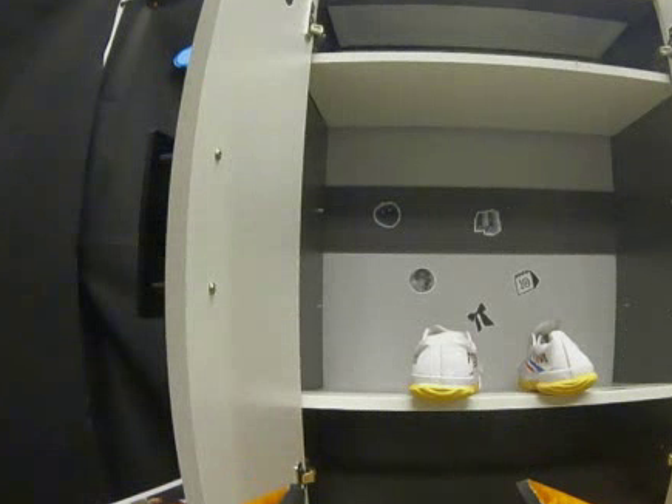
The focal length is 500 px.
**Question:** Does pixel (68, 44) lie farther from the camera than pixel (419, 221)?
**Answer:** yes

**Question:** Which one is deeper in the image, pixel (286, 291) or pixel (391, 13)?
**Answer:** pixel (391, 13)

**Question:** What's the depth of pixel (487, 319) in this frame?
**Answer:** 28.9in

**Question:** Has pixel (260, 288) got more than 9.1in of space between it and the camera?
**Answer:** yes

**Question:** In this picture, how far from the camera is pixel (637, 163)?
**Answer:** 23.9in

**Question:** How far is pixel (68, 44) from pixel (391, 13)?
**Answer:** 29.4in

